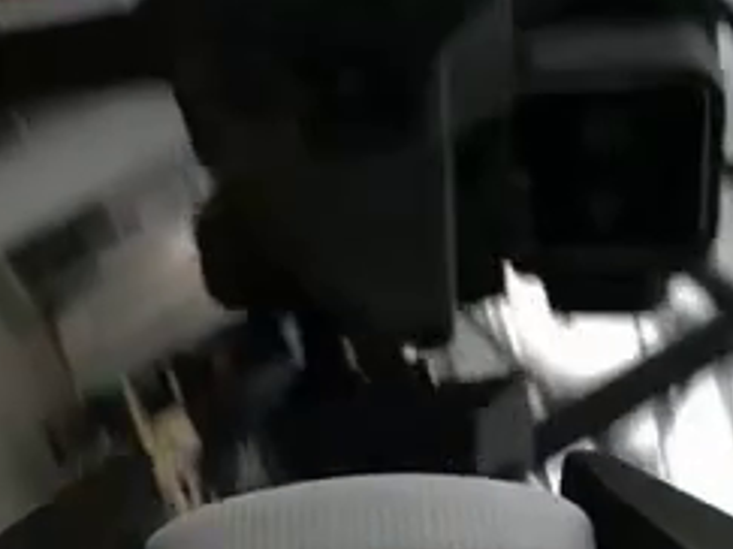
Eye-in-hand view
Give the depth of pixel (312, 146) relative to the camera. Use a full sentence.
From the viewpoint of this photo, pixel (312, 146) is 6.7 inches away.
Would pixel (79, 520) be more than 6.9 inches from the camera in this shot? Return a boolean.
False
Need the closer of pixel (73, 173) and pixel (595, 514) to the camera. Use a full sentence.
Comparing how far pixel (73, 173) and pixel (595, 514) are from the camera, the nearer is pixel (595, 514).
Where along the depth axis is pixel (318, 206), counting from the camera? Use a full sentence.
From the lens, pixel (318, 206) is about 6.7 inches away.
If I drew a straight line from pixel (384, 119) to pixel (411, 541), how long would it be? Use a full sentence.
The real-world distance between pixel (384, 119) and pixel (411, 541) is approximately 3.9 inches.
